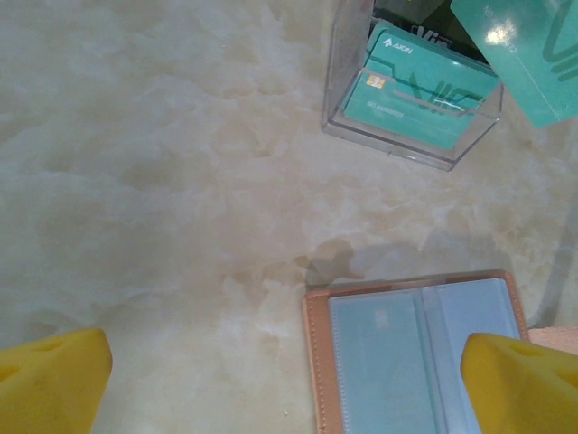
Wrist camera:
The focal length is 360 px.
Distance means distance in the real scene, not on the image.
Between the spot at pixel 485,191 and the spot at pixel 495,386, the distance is 0.224 m.
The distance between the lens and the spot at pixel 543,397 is 0.066 m.
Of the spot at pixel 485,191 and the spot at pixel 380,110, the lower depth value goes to the spot at pixel 380,110.
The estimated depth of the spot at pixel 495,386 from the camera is 0.081 m.
